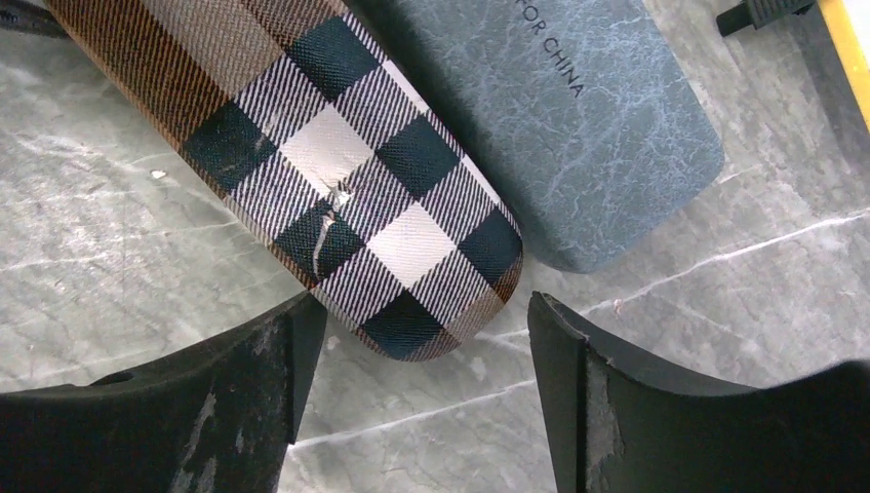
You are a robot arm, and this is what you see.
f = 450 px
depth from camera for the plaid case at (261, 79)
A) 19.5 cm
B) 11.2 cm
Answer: B) 11.2 cm
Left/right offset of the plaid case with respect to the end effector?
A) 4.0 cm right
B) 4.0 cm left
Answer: B) 4.0 cm left
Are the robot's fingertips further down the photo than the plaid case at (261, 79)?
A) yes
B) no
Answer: A) yes
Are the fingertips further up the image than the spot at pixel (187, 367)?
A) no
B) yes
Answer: B) yes
